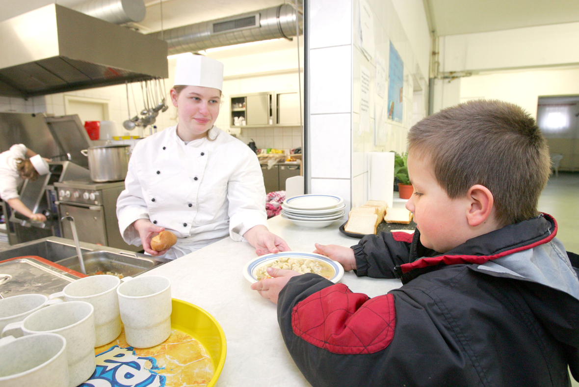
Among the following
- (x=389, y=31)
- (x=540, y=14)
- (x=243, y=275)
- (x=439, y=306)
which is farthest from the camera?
(x=540, y=14)

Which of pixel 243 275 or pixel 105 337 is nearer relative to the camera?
pixel 105 337

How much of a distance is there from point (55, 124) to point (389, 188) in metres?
4.08

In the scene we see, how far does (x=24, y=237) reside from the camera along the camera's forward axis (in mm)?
3391

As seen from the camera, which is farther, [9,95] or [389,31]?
[9,95]

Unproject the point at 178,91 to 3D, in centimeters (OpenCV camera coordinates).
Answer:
(-48, -44, 141)

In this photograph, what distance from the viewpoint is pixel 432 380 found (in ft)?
1.52

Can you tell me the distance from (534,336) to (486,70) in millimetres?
7053

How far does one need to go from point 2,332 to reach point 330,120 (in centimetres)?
146

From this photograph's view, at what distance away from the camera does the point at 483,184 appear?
572 mm

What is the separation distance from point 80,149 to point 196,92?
10.9ft

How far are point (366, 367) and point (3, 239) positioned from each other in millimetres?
4410

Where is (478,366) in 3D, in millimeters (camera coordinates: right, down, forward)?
(272, 249, 462)

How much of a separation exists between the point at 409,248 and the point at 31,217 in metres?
3.28

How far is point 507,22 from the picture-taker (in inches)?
219

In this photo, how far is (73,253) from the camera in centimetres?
140

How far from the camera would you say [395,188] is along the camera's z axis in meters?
2.72

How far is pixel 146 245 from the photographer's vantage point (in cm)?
134

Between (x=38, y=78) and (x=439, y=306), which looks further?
(x=38, y=78)

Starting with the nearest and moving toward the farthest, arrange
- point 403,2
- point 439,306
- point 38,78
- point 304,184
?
1. point 439,306
2. point 304,184
3. point 403,2
4. point 38,78

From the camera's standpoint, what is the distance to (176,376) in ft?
1.71

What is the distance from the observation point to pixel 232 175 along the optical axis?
148cm

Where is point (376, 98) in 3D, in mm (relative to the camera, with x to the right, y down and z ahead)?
(577, -632, 2143)
